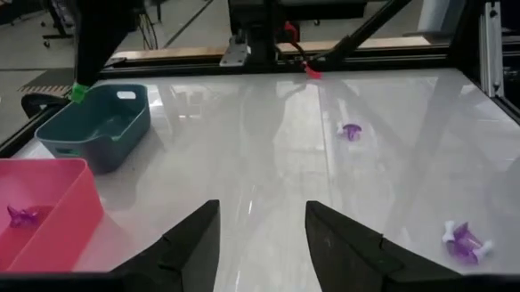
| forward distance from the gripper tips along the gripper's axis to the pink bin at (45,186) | 19.8 cm |
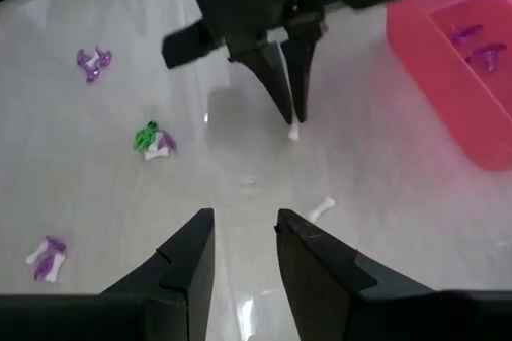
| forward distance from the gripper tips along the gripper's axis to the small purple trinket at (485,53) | 19.5 cm |
